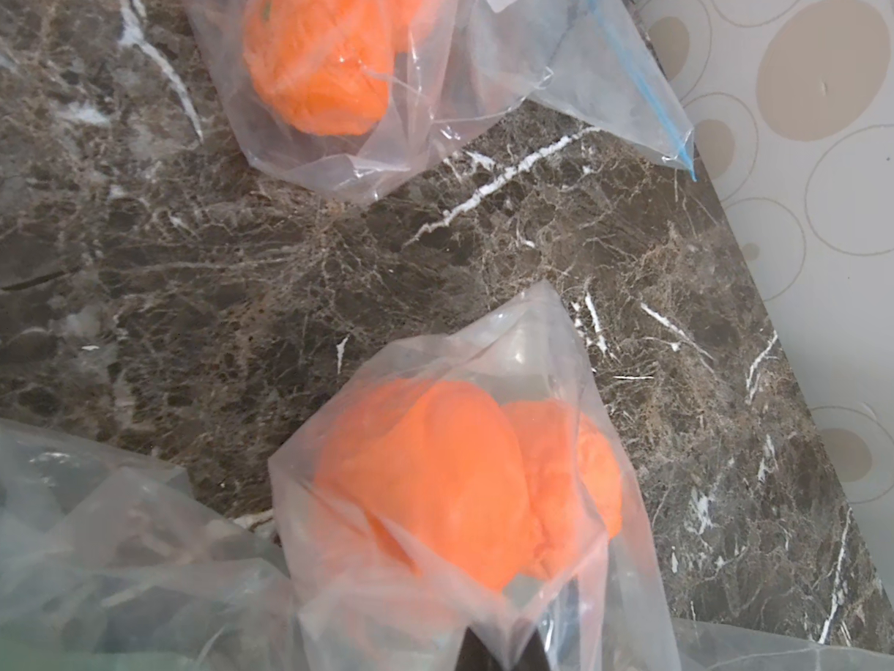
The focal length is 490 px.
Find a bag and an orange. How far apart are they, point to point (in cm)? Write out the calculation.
Bag: pixel (375, 44), depth ≈ 19.2 cm
Orange: pixel (316, 37), depth ≈ 18.5 cm
Gap in the image plane ≈ 2.0 cm
Depth gap = 19.2 - 18.5 = 0.7 cm
Straight-line distance = sqrt(gap in the image plane^2 + depth gap^2) = sqrt(2.0^2 + 0.7^2) = 2.1 cm
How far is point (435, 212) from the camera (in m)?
0.276
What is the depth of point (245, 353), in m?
0.203
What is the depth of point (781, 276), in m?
0.518
